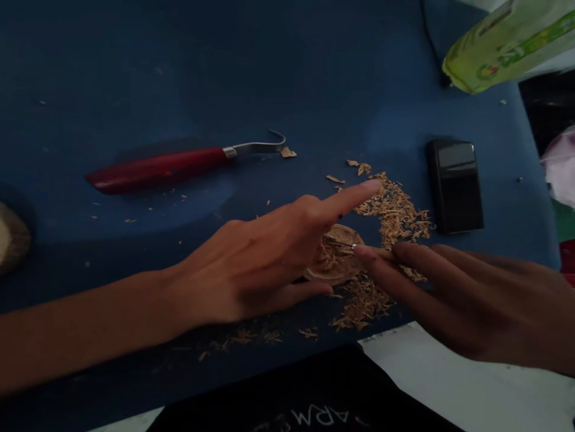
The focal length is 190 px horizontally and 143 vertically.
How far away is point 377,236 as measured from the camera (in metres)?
0.218

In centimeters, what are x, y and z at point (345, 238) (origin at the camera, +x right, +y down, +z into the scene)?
(5.8, 3.1, 18.5)

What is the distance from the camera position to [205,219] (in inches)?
6.52

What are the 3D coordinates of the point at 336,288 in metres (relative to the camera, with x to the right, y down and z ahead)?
(0.053, 0.102, 0.196)

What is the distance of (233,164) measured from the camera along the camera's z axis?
0.573 feet

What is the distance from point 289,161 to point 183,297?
0.568 feet

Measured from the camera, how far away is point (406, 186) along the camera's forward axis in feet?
0.776

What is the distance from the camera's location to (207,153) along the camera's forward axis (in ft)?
0.490

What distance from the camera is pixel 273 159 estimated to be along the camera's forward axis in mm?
188

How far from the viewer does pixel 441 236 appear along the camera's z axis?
246 mm

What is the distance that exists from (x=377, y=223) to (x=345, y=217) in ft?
0.150

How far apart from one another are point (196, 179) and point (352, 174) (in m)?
0.161

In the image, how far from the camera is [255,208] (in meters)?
0.179

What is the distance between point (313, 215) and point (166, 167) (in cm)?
12.0

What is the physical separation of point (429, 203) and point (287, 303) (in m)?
0.242

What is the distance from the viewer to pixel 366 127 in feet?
0.741

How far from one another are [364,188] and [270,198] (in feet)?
0.333

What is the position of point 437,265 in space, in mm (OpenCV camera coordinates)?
(89, 39, 108)
